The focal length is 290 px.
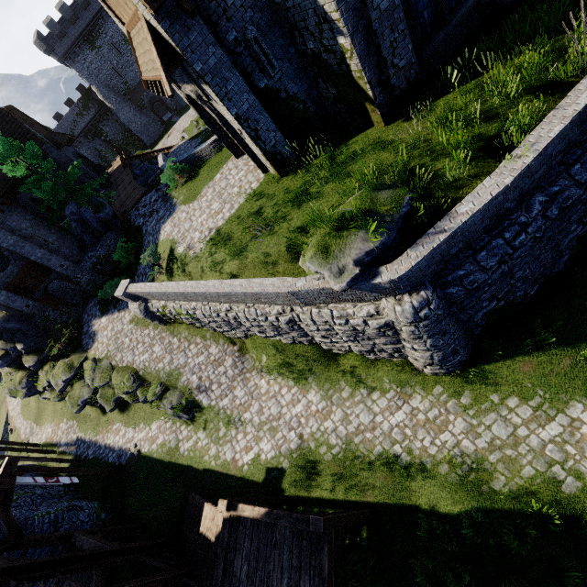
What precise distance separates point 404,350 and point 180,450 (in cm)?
1180

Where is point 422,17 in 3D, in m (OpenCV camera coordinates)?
(3.67, -7.86, 8.37)

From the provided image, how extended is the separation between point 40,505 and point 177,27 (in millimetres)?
21704

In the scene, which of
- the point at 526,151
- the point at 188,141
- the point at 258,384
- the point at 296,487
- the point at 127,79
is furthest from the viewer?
the point at 127,79

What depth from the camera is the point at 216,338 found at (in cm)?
1512

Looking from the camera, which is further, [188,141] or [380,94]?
[188,141]

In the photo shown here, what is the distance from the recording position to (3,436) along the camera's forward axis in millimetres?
29750

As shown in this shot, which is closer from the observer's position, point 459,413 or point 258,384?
point 459,413

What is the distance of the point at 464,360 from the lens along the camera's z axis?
9.04 meters

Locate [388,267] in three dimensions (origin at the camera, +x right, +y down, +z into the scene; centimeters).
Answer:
(232, -64, 716)

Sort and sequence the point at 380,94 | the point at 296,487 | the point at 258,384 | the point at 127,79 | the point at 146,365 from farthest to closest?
the point at 127,79, the point at 146,365, the point at 258,384, the point at 296,487, the point at 380,94

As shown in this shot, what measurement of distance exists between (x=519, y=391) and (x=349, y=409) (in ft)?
17.0

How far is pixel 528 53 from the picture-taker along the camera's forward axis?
303 inches

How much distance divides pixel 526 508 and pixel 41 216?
95.9ft

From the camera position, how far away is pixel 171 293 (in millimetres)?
13031

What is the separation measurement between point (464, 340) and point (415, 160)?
534 centimetres

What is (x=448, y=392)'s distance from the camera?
9.27 m

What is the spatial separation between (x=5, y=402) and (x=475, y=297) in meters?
45.0

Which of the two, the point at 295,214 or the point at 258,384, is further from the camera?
the point at 258,384

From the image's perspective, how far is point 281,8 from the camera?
341 inches

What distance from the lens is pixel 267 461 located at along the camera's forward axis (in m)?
11.4

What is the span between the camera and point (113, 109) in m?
45.8

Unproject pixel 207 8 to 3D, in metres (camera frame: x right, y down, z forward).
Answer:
(-2.40, -7.98, 8.23)
